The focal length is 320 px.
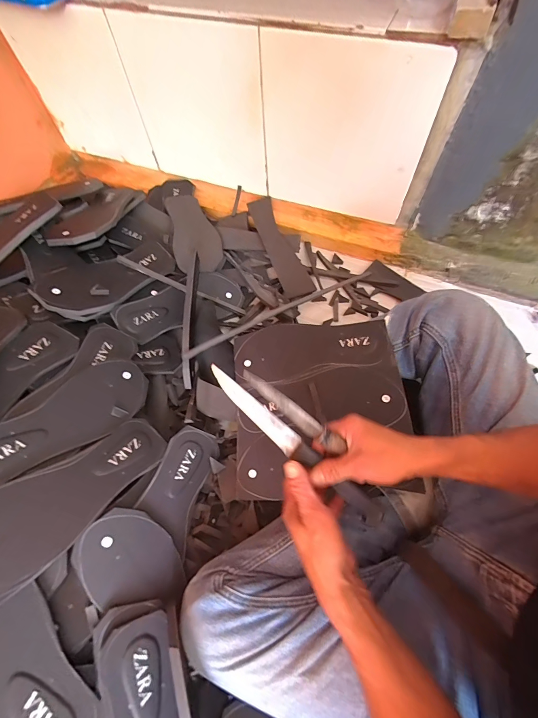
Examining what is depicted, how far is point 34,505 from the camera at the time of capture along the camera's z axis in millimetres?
377

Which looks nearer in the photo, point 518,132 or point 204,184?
point 518,132

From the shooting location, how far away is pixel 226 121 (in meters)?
0.673

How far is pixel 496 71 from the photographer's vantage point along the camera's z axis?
1.488ft

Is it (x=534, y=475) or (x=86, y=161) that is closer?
(x=534, y=475)

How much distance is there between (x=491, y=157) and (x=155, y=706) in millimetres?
918

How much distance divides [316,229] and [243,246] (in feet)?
0.611

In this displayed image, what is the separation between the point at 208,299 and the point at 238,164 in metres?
0.363

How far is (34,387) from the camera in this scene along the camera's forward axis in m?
0.454

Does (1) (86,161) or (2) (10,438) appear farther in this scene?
(1) (86,161)

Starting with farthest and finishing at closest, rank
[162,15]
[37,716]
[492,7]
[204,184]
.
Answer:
1. [204,184]
2. [162,15]
3. [492,7]
4. [37,716]

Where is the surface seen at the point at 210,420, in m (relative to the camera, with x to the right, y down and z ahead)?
(-0.099, 0.103, 0.543)

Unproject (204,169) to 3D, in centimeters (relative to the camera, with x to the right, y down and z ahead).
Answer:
(-16.1, -46.9, 79.3)

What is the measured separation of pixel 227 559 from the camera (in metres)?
0.414

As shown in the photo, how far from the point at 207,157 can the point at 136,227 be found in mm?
250

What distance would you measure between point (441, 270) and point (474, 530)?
0.520m

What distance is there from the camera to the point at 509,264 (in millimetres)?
661

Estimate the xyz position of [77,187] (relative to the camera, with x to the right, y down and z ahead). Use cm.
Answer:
(-41.4, -37.1, 69.0)

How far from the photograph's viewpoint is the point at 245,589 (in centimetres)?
36.4

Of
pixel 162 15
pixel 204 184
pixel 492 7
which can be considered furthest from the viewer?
pixel 204 184

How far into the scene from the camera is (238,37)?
52.0 centimetres

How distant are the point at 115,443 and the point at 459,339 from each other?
1.644 ft

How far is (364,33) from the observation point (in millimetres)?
453
